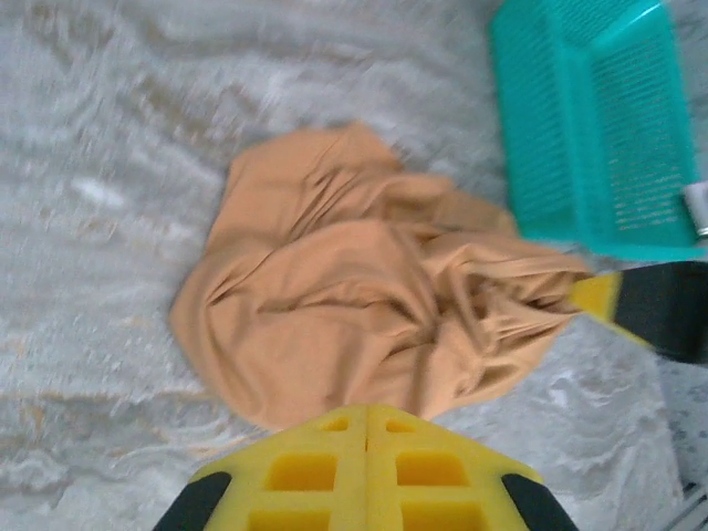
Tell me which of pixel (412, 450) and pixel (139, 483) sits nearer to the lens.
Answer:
Pixel (412, 450)
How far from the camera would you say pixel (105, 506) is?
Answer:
0.272 meters
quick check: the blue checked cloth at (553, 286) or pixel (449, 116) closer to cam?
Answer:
There isn't a blue checked cloth in this view.
